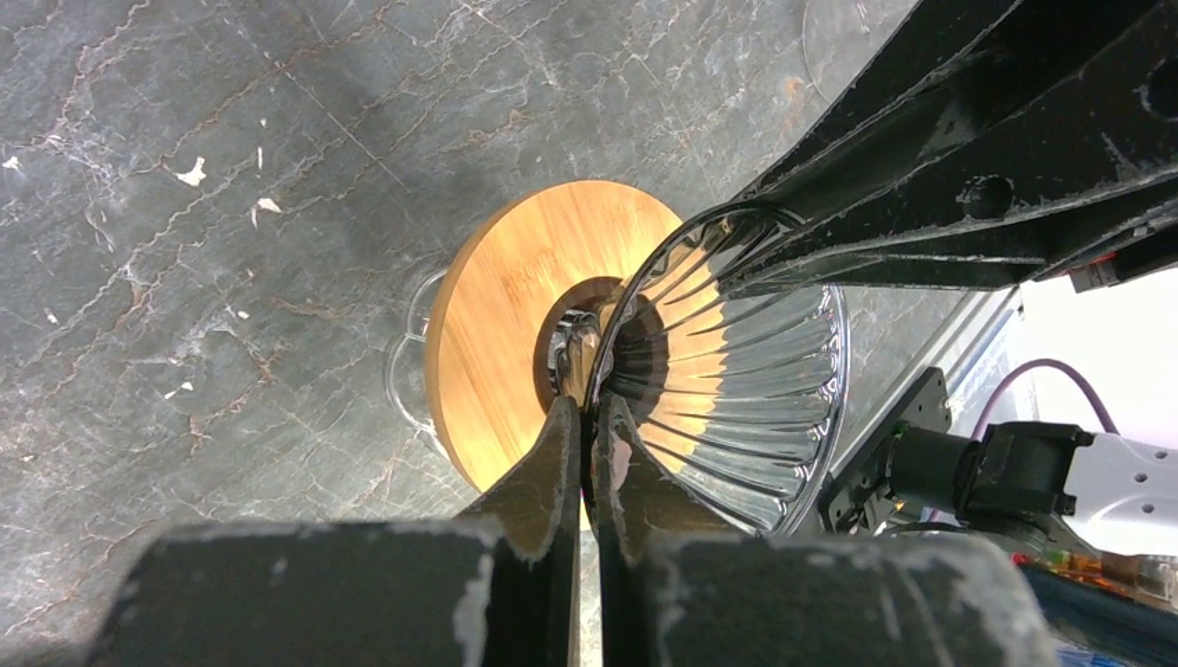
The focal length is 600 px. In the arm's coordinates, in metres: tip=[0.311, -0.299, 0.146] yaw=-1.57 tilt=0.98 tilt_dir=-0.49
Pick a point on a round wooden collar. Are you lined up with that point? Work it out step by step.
Round wooden collar: at (566, 242)
Going straight down, the gripper lands at: (509, 388)
Offset right in the picture ≈ 0.021 m
Offset up in the picture ≈ 0.045 m
Picture right, in the arm's axes = (cos(yaw), sin(yaw)) = (cos(-1.57), sin(-1.57)) = (0.001, -1.000)
Picture up, in the arm's axes = (-sin(yaw), cos(yaw)) = (1.000, 0.001)
Move = offset right × picture right + offset up × picture up = 0.021 × (0.001, -1.000) + 0.045 × (1.000, 0.001) = (0.045, -0.021) m
New position = tip + move = (0.311, -0.299) + (0.045, -0.021) = (0.356, -0.320) m
Length of the move = √(0.045² + (-0.021)²) = 0.050 m
Lined up (within 0.02 m)? 0.050 ≥ 0.02, so no
